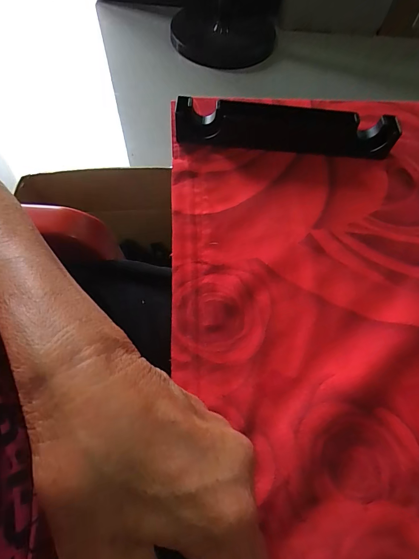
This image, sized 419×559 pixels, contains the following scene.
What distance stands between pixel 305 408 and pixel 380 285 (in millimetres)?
115

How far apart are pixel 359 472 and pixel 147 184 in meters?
0.547

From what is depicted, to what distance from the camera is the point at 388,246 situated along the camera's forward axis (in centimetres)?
26.9

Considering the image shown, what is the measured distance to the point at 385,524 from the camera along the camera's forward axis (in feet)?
0.577

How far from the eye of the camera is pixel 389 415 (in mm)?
201

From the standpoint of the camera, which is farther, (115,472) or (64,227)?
(64,227)

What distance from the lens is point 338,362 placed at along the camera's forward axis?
0.707ft

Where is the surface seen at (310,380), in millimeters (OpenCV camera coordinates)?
(66, 65, 211)

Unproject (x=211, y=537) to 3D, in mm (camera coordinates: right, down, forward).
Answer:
(1, 91, 115)

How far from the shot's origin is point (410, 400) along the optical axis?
20.7 cm

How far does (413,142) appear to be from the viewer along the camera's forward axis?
12.86 inches

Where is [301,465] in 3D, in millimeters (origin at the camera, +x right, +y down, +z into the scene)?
(52, 106, 184)

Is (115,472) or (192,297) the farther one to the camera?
(192,297)

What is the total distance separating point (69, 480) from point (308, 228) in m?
0.234

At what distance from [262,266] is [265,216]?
4.9cm

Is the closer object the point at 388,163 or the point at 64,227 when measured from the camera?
the point at 64,227

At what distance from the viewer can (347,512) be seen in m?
0.179

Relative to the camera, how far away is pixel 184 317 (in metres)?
0.221

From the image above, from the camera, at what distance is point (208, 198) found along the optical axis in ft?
0.896

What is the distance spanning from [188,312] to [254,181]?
0.139 metres

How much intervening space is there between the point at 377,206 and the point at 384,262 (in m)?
0.058

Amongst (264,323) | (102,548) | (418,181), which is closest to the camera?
(102,548)

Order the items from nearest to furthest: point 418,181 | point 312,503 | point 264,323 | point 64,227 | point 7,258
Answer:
1. point 7,258
2. point 312,503
3. point 264,323
4. point 64,227
5. point 418,181
